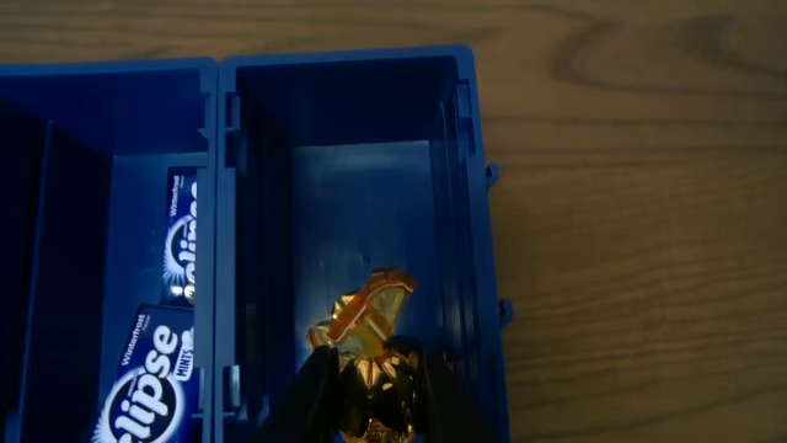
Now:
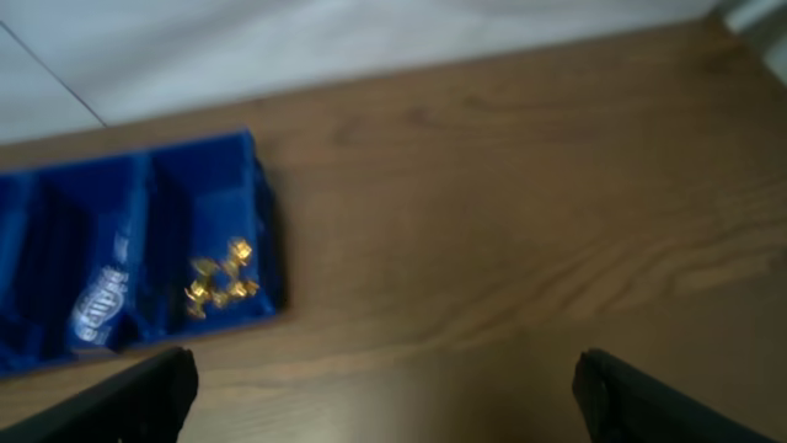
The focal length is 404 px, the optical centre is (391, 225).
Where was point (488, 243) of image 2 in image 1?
out of view
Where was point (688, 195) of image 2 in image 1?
out of view
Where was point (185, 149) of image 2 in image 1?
[317, 71]
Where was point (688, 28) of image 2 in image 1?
out of view
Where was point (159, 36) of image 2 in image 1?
out of view
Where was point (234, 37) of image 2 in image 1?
out of view
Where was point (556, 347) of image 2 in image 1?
out of view
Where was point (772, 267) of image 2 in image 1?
out of view
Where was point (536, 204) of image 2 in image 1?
out of view
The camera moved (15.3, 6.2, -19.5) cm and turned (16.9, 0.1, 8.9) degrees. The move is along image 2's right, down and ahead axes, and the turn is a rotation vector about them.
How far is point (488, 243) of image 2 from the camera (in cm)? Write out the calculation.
Same point in image 1: out of view, so can't triangulate
Estimated depth ≈ 40.5 cm
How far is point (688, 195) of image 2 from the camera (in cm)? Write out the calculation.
Same point in image 1: out of view, so can't triangulate
Estimated depth ≈ 42.9 cm
